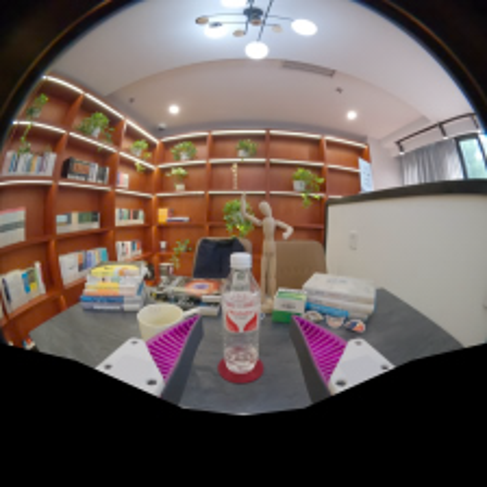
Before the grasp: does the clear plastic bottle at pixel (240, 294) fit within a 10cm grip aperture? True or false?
True
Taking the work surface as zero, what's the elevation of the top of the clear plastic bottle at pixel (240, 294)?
22.0cm
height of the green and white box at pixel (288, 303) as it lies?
7.4cm
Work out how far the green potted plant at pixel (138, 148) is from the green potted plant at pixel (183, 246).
147.9cm
